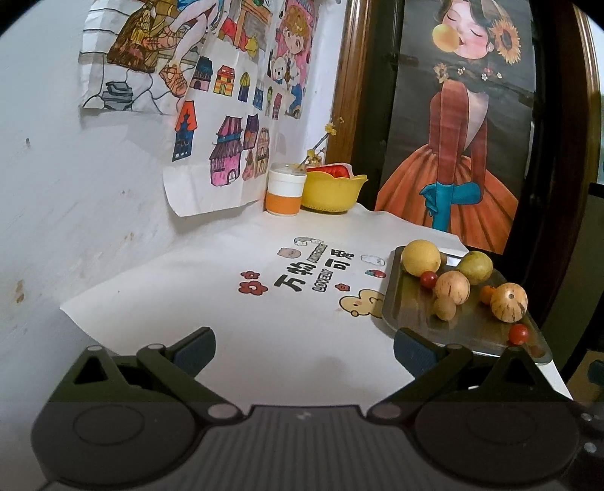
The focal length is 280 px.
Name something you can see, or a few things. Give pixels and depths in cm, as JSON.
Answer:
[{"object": "printed cloth", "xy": [227, 321], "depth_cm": 23.3}]

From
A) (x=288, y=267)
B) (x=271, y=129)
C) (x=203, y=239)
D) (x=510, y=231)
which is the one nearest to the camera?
(x=288, y=267)

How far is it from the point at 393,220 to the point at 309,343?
59.8cm

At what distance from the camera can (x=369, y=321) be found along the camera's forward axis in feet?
0.88

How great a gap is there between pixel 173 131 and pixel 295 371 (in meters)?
0.30

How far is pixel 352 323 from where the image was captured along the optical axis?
0.854ft

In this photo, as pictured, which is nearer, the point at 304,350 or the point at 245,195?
the point at 304,350

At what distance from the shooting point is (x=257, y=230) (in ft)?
1.57

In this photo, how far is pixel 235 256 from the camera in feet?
1.19

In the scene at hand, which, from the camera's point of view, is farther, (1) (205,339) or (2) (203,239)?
(2) (203,239)

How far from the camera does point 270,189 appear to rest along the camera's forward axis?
58.9 cm

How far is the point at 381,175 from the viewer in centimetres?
98.7

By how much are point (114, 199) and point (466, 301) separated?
1.455ft

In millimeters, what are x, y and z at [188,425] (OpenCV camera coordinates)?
(-25, 35, 49)

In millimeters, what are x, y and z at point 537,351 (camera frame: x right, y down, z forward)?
(251, 97, 212)

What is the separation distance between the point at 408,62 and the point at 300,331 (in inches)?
41.82

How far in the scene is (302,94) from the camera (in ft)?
2.19

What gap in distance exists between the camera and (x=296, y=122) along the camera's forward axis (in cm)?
68.6
